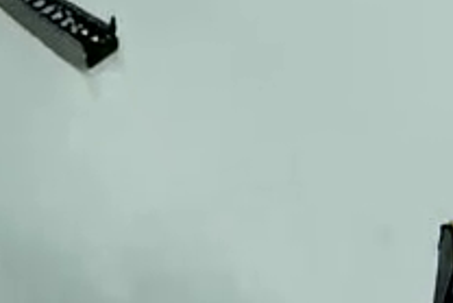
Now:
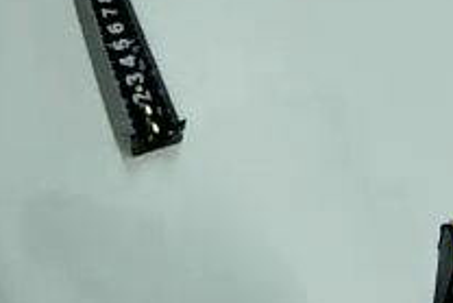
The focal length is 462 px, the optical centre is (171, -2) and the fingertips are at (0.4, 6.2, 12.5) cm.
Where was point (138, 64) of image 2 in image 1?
[65, 13]
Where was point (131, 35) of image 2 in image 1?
[53, 2]
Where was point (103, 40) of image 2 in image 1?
[36, 13]
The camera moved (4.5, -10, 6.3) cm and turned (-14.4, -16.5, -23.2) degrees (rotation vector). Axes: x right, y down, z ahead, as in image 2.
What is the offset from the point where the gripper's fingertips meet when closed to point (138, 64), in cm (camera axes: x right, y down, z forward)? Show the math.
Same point in image 1: (65, 13)
Lens distortion: small
Corrected for the turn = (65, 13) rotated by (14.4, 16.5, 23.2) degrees = (222, -118)
Disparity in y = -118 − 64 = -182 px
Pixels from centre = -118 − (-2) = -116 px
Depth = (focal length × move down − pixels from centre × move ahead) ÷ disparity = (462 × (-10) − (-116) × 6.3) ÷ (-182) = (-4620 − (-730.8)) ÷ (-182) = -3889.2 ÷ (-182) = 21.4 cm
Right of the camera = (x − centre x) × depth ÷ focal length = (138 − 171) × 21.4 ÷ 462 = -1.5 cm
Down from the camera = (y − centre y) × depth ÷ focal length = (64 − (-2)) × 21.4 ÷ 462 = 3.1 cm
From the fingertips = (right, down, depth) − fingertips = (-1.5, 3.1, 21.4) − (0.4, 6.2, 12.5) = (-1.9, -3.1, 8.9) cm
Would closing now pinch that exact spot? no
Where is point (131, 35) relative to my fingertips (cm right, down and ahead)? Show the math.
Same point in image 1: (53, 2)
Lens distortion: small
Corrected for the turn = (53, 2) rotated by (14.4, 16.5, 23.2) degrees = (215, -133)
Disparity in y = -133 − 35 = -168 px
Pixels from centre = -133 − (-2) = -131 px
Depth = (focal length × move down − pixels from centre × move ahead) ÷ disparity = (462 × (-10) − (-131) × 6.3) ÷ (-168) = (-4620 − (-825.3)) ÷ (-168) = -3794.7 ÷ (-168) = 22.6 cm
Right of the camera = (x − centre x) × depth ÷ focal length = (131 − 171) × 22.6 ÷ 462 = -2.0 cm
Down from the camera = (y − centre y) × depth ÷ focal length = (35 − (-2)) × 22.6 ÷ 462 = 1.8 cm
From the fingertips = (right, down, depth) − fingertips = (-2.0, 1.8, 22.6) − (0.4, 6.2, 12.5) = (-2.4, -4.4, 10.1) cm
Would closing now pinch that exact spot? no
